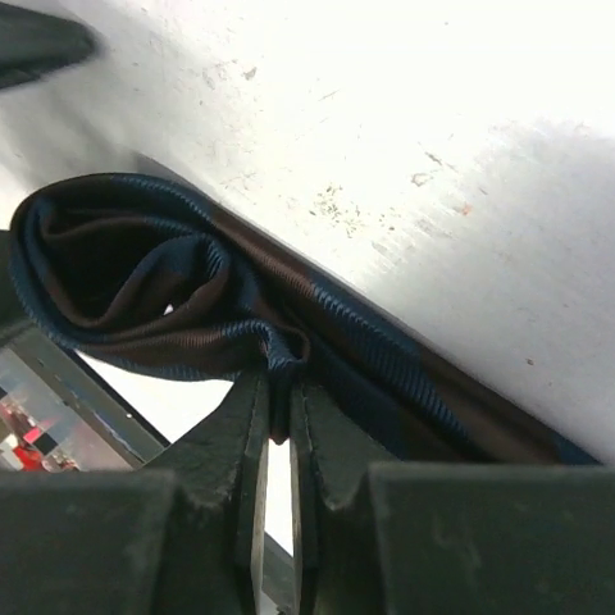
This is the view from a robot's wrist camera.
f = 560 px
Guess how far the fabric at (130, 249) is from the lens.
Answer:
around 143mm
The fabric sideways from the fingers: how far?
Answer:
left: 38mm
